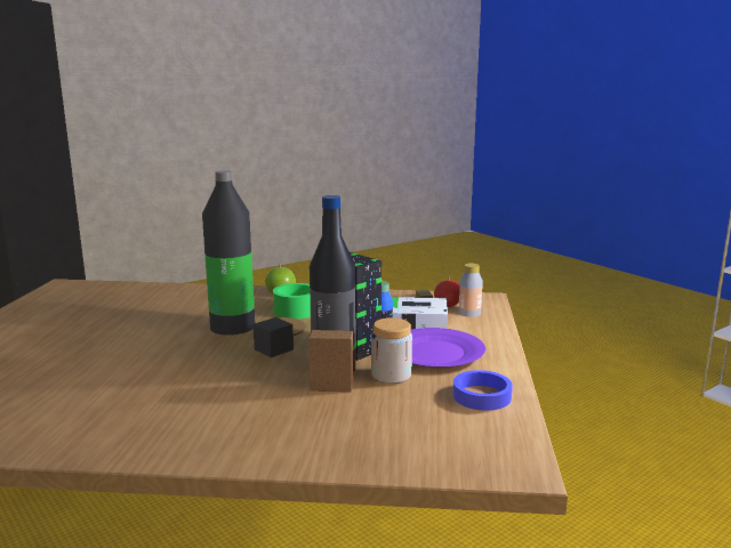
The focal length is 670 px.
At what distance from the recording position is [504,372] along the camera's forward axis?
1150 millimetres

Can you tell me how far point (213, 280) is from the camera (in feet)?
4.244

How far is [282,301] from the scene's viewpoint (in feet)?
4.579

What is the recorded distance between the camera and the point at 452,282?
1.454 meters

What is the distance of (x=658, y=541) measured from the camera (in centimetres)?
202.6

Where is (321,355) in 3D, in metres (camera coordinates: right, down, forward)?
(-0.069, 0.130, 1.069)

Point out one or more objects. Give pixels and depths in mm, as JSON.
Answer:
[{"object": "jar", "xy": [391, 351], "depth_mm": 1087}, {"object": "box", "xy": [330, 361], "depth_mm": 1071}, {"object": "plate", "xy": [444, 347], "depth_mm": 1246}, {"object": "cube", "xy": [273, 337], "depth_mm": 1208}]

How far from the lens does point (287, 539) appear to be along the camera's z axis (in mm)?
2062

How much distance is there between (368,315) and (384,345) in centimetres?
11.9

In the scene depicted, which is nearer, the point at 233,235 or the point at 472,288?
the point at 233,235

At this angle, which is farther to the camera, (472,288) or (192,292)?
(192,292)

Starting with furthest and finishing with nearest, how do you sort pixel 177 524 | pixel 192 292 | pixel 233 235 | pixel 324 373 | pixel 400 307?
pixel 177 524 → pixel 192 292 → pixel 400 307 → pixel 233 235 → pixel 324 373

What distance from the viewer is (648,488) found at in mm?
2288

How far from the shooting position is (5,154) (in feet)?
6.744

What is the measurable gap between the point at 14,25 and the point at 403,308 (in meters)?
1.580

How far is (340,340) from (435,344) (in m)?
0.266

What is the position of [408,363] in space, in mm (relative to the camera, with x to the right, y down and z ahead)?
(71, 148, 1108)

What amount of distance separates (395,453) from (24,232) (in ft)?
5.632
